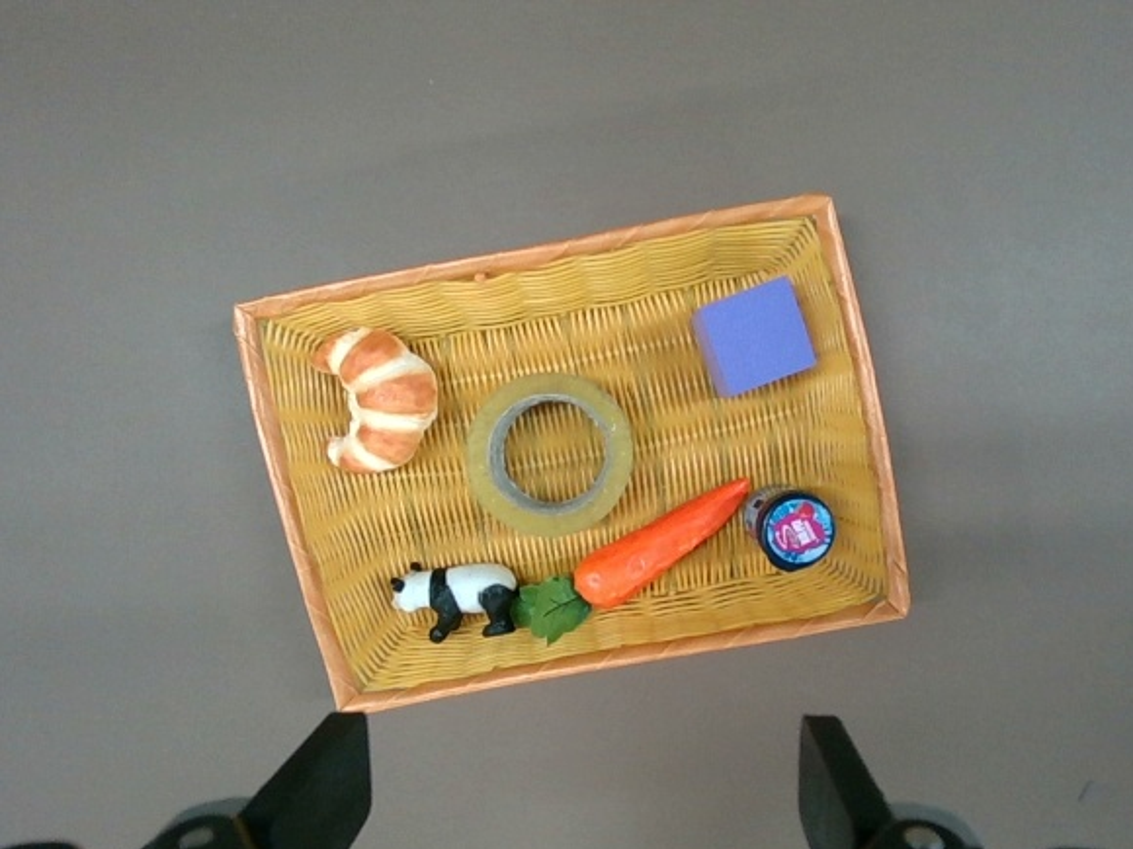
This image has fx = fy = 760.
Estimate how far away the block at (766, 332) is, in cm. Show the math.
Physical size ≈ 6.8 cm
Edge pixels: (703, 356), (804, 319)
Apparent size = √((804 − 703)² + (356 − 319)²) = 108 px
Distance from the camera = focal length × physical size ÷ apparent size = 760 × 6.8 ÷ 108 = 47.9 cm
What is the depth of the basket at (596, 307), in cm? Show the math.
Physical size ≈ 39.8 cm
Edge pixels: (280, 514), (879, 400)
Apparent size = √((879 − 280)² + (514 − 400)²) = 610 px
Distance from the camera = focal length × physical size ÷ apparent size = 760 × 39.8 ÷ 610 = 49.6 cm
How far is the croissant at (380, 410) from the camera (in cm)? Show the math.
Physical size ≈ 9.6 cm
Edge pixels: (368, 328), (389, 469)
Apparent size = √((389 − 368)² + (469 − 328)²) = 143 px
Distance from the camera = focal length × physical size ÷ apparent size = 760 × 9.6 ÷ 143 = 51.0 cm
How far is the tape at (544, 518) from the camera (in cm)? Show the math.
Physical size ≈ 10.9 cm
Edge pixels: (467, 455), (631, 455)
Apparent size = 631 − 467 = 164 px
Distance from the camera = focal length × physical size ÷ apparent size = 760 × 10.9 ÷ 164 = 50.5 cm
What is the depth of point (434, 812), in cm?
57.9
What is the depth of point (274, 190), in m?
0.539
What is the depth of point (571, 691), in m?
0.572
